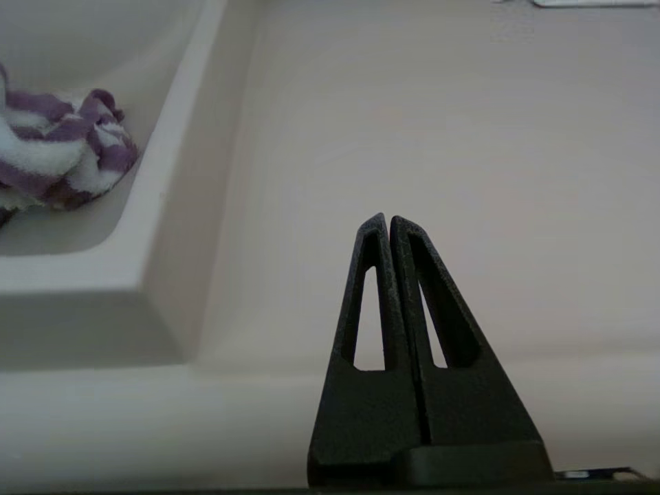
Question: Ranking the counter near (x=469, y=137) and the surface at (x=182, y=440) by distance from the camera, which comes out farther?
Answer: counter near (x=469, y=137)

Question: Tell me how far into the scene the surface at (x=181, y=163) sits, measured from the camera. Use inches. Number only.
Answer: 8.0

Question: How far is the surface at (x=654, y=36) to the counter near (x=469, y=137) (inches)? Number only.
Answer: 8.5

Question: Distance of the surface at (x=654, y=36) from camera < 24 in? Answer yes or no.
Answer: Yes

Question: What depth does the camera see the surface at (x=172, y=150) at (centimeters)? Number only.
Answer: 20.1

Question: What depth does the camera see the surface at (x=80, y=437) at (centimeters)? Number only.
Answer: 18.1

